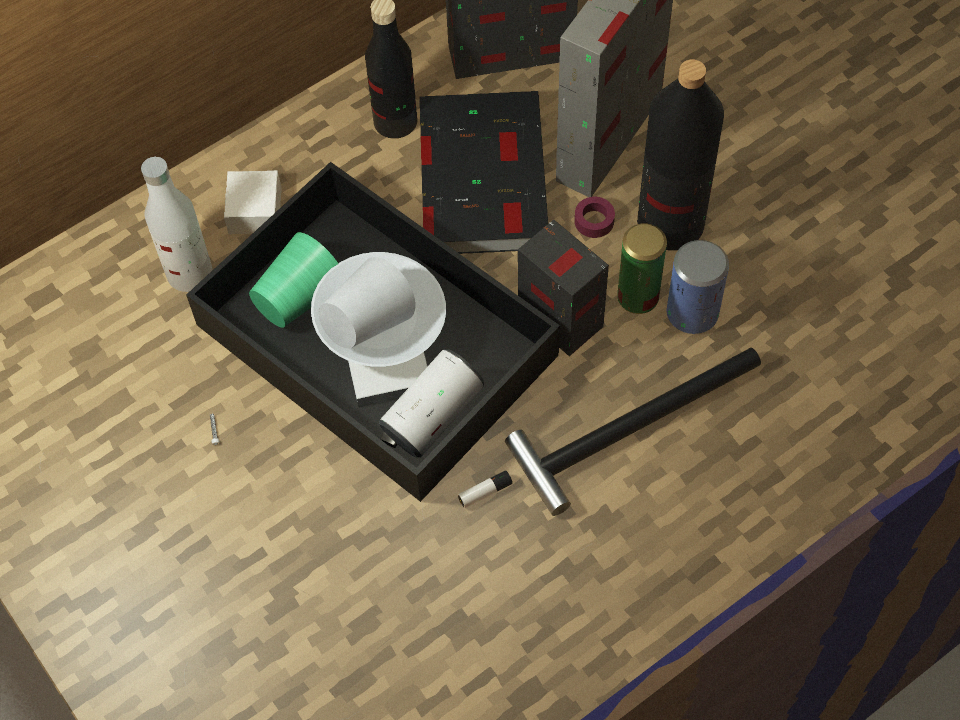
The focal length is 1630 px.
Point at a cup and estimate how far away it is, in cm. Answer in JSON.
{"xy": [367, 304], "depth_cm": 191.2}
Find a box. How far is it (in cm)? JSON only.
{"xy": [607, 84], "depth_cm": 196.9}
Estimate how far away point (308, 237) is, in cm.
201.8
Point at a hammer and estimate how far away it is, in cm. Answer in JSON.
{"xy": [618, 429], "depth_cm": 195.2}
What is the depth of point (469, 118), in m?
2.17
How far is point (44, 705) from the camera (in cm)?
269.2
